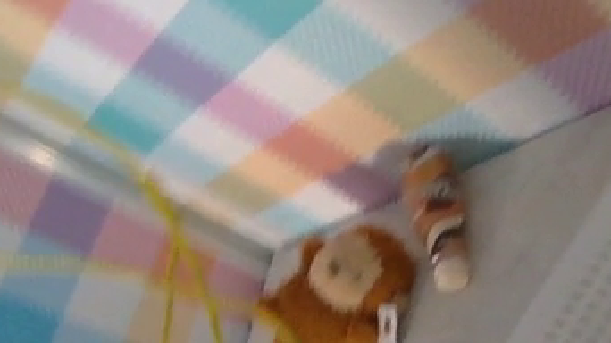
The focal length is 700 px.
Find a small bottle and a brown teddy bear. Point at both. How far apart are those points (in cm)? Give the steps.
Small bottle: pixel (431, 184), depth ≈ 73.6 cm
Brown teddy bear: pixel (356, 270), depth ≈ 73.1 cm
Gap in the image plane ≈ 11.9 cm
Depth gap = 73.6 − 73.1 = 0.5 cm
Distance = √(gap in the image plane² + depth gap²) = √(11.9² + 0.5²) = 11.9 cm
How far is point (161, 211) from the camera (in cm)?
103.9
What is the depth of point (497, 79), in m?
0.662
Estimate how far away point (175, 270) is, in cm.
104.2
